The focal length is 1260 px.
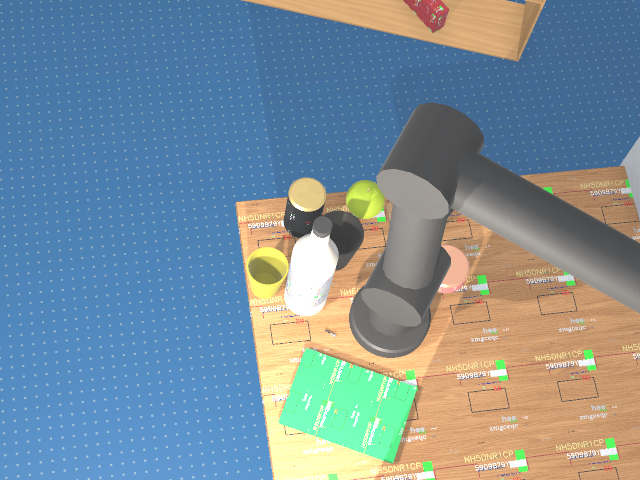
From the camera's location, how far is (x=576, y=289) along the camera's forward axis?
2.301m

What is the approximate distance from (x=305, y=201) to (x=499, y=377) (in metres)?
0.460

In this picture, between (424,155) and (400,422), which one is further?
(400,422)

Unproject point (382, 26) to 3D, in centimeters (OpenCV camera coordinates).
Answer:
(16.8, -57.5, 340.0)

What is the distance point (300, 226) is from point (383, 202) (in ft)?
0.532

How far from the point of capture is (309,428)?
2.132 meters

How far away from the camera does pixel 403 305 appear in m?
2.005

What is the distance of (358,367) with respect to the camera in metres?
2.186

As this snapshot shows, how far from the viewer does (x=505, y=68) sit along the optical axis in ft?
11.128

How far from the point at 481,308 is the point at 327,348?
0.291 m

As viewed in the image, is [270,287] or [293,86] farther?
[293,86]

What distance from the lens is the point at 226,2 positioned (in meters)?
3.388

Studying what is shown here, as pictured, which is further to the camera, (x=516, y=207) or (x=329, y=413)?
(x=329, y=413)

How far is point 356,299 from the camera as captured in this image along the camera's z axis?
87.04 inches

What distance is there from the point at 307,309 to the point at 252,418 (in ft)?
2.614

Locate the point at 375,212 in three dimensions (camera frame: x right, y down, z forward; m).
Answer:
(0.100, -0.050, 2.277)

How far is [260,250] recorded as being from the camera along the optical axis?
2.177 metres

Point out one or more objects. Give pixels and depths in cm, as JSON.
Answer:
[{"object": "can", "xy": [303, 206], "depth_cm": 217.8}, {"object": "bottle", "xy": [311, 269], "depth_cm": 204.9}]
